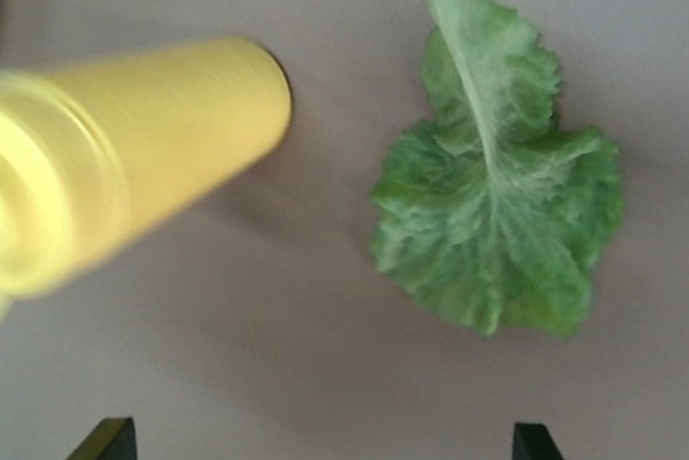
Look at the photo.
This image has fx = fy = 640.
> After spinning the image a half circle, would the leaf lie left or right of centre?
left
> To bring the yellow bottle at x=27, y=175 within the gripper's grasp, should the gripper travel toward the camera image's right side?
no
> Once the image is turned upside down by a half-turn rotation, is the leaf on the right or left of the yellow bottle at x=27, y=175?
left
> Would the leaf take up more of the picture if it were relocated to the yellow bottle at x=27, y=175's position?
yes
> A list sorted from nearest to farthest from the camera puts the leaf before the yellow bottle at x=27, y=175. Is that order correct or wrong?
wrong
